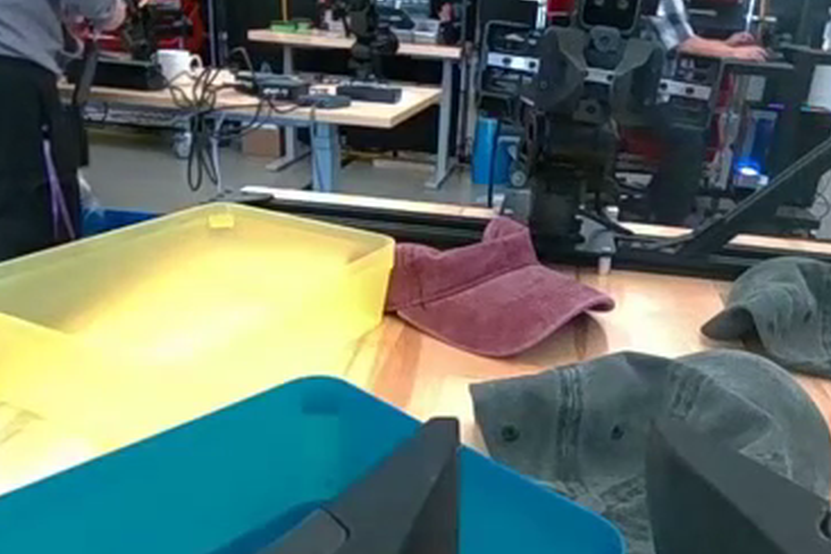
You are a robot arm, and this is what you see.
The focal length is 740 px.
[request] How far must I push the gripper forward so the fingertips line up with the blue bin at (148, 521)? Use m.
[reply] Estimated 0.17 m.
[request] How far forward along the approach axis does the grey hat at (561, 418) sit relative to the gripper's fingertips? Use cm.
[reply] That'd be 28 cm.
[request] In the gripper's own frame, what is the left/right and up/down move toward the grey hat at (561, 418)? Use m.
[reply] The sideways and vertical offset from the gripper's axis to the grey hat at (561, 418) is 0.03 m right and 0.14 m down.
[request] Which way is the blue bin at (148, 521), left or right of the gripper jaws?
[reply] Easy: left.
